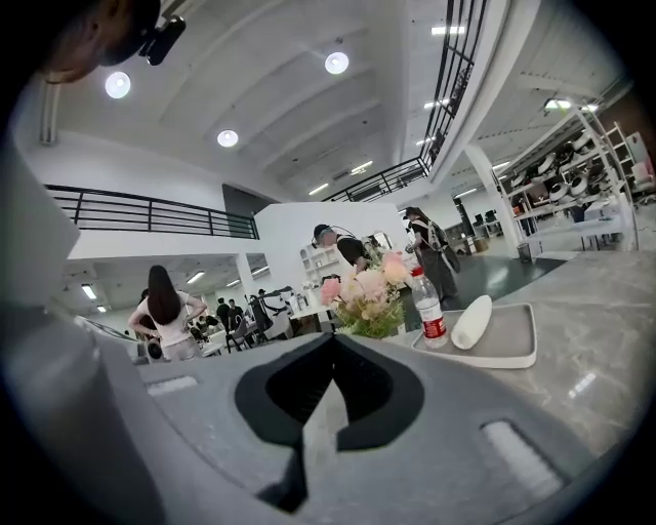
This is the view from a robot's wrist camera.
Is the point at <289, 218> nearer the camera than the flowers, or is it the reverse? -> Should be the flowers.
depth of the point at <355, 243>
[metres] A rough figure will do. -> Approximately 1.5 m.
